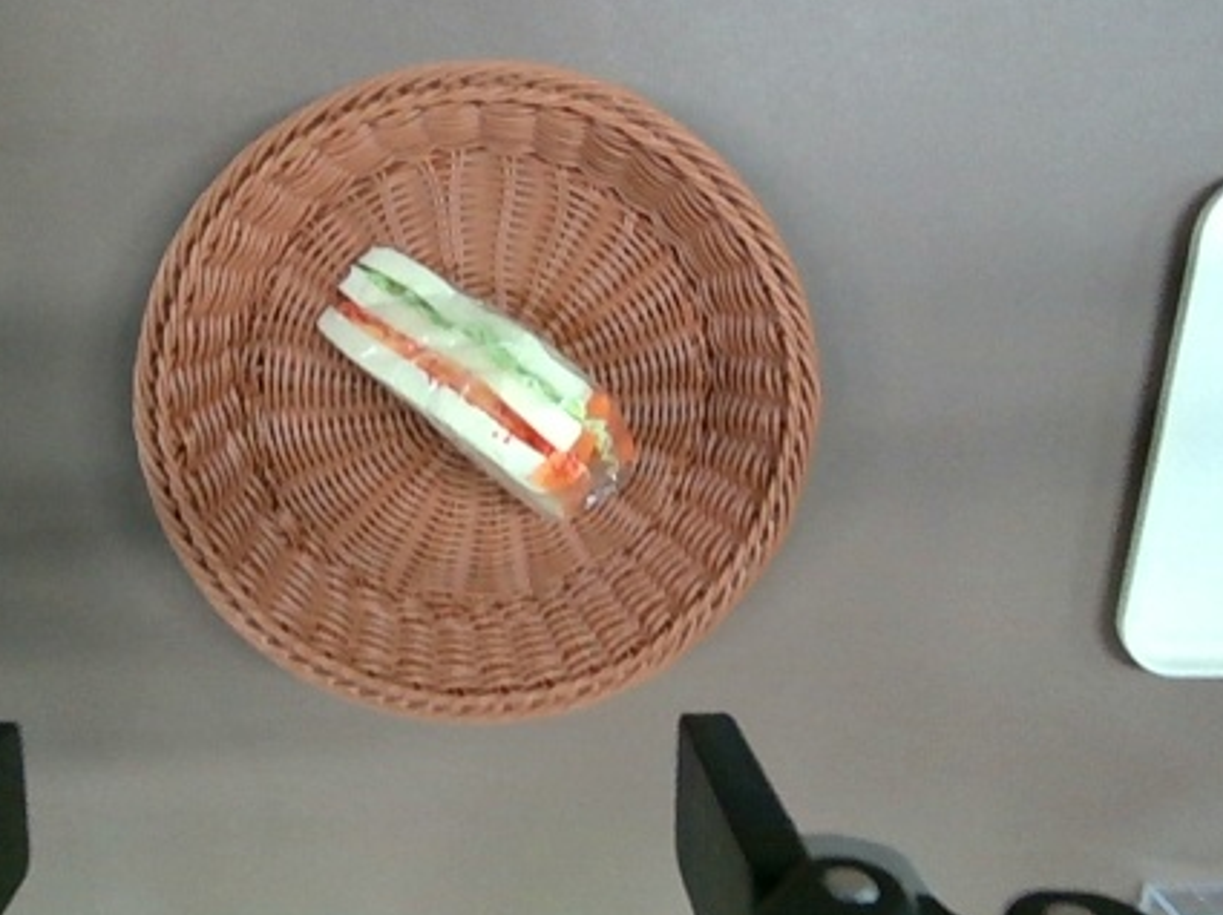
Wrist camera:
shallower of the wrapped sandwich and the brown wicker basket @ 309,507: wrapped sandwich
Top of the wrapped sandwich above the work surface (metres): 0.127
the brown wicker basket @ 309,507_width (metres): 0.292
